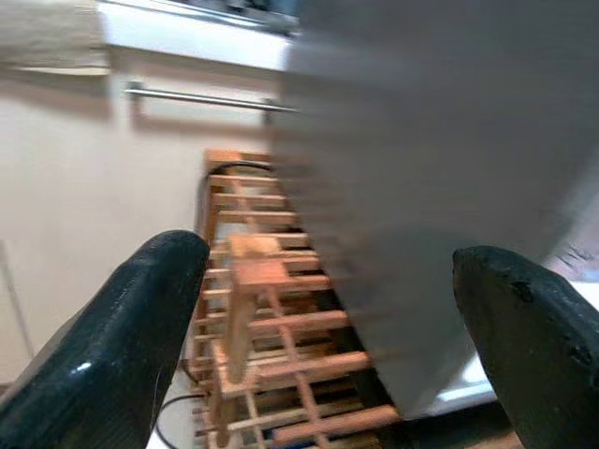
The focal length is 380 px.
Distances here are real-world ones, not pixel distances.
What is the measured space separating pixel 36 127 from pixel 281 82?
13.32 inches

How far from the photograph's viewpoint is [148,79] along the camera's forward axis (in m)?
0.510

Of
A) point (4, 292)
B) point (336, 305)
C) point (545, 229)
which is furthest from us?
point (4, 292)

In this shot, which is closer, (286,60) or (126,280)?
(126,280)

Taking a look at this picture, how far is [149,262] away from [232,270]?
31.0 cm

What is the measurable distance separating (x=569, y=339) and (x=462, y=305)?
0.034 metres

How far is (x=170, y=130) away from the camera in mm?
565

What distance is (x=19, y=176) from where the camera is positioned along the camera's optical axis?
0.538 metres

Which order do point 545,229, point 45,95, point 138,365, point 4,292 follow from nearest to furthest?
1. point 138,365
2. point 545,229
3. point 45,95
4. point 4,292

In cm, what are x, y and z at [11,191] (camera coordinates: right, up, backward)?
(-41.7, 4.2, -54.7)

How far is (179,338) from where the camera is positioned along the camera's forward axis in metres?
0.084

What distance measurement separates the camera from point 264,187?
574 millimetres

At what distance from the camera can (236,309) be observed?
394mm

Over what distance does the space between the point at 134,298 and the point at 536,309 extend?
0.072 metres

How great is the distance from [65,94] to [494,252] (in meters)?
0.561

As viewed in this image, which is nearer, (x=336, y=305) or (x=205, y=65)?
(x=336, y=305)

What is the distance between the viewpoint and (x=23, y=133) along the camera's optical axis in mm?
506

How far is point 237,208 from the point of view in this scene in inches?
21.23

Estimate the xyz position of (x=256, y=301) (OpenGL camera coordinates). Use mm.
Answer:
(-44, -83, -387)

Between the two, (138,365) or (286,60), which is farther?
(286,60)

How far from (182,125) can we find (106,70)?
0.120 m

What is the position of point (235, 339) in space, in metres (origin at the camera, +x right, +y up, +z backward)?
(-0.072, -0.133, -0.423)

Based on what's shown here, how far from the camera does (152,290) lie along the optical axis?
70 mm
